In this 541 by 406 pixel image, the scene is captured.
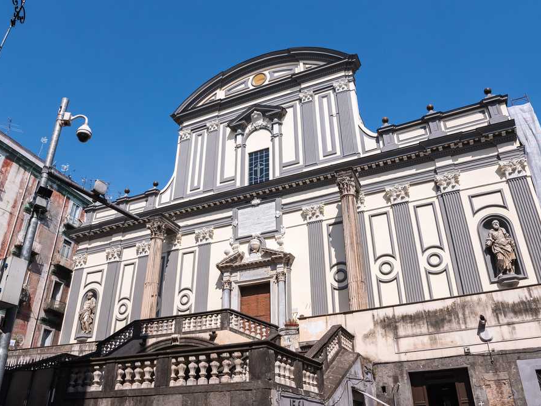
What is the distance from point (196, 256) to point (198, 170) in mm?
5822

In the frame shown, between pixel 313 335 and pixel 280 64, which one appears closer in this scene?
pixel 313 335

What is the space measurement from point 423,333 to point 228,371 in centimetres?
669

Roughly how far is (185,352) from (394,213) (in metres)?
13.1

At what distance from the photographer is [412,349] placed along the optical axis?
39.1 ft

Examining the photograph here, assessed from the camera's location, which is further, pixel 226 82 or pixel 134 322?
pixel 226 82

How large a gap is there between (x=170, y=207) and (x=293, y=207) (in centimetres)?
758

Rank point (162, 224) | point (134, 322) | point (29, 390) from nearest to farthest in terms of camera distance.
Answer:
point (29, 390)
point (134, 322)
point (162, 224)

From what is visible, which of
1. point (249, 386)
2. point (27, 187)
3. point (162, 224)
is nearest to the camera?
point (249, 386)

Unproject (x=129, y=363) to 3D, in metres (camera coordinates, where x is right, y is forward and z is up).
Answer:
(-2.89, 8.77, -3.31)

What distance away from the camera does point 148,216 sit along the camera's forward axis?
2485cm

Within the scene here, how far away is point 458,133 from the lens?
61.7 feet

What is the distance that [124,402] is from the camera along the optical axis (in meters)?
8.36

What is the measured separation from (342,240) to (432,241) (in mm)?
3923

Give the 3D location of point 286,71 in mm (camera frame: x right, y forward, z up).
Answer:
(1035, 26402, 8241)

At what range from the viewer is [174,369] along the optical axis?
8314mm

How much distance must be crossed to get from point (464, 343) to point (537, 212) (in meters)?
7.58

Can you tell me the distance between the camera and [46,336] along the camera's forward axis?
1035 inches

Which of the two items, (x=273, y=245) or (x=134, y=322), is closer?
(x=134, y=322)

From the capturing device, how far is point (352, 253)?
57.3 feet

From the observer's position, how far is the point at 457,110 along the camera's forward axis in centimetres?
1994

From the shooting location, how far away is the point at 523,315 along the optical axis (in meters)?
11.4

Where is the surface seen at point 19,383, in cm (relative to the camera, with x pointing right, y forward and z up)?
(-641, 1098, -461)
